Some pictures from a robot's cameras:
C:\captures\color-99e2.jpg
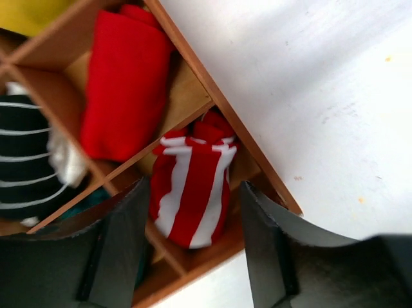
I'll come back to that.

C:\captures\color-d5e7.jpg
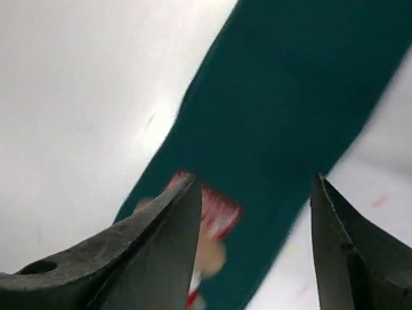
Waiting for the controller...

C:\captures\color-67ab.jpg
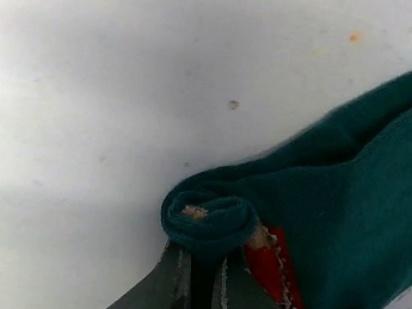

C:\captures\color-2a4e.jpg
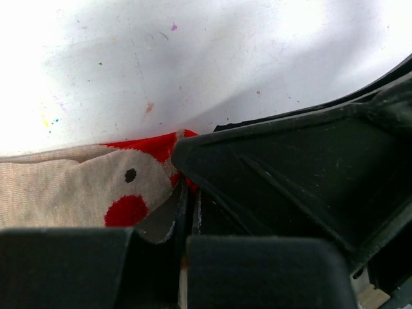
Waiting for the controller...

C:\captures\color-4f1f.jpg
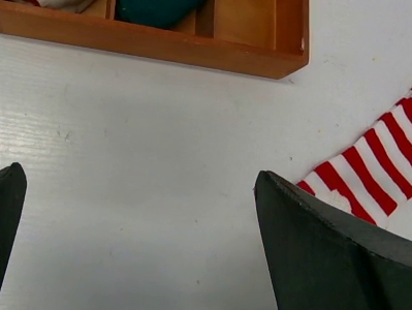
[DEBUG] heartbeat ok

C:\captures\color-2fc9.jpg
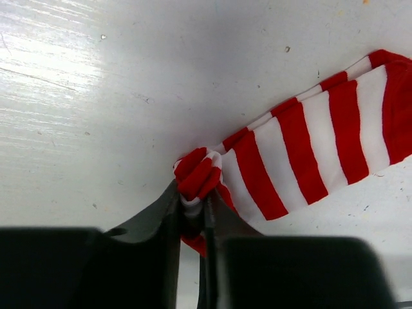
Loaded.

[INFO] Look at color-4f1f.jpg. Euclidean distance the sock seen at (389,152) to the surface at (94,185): 301 mm
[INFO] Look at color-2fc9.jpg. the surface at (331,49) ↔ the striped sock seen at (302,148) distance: 56 mm
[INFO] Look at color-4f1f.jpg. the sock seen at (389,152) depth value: 438 mm
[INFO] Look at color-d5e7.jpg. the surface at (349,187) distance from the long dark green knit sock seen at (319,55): 70 mm
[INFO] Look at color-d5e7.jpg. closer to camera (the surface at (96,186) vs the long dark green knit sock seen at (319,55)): The long dark green knit sock seen at (319,55)
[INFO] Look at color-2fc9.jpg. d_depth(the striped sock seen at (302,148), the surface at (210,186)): 28 mm
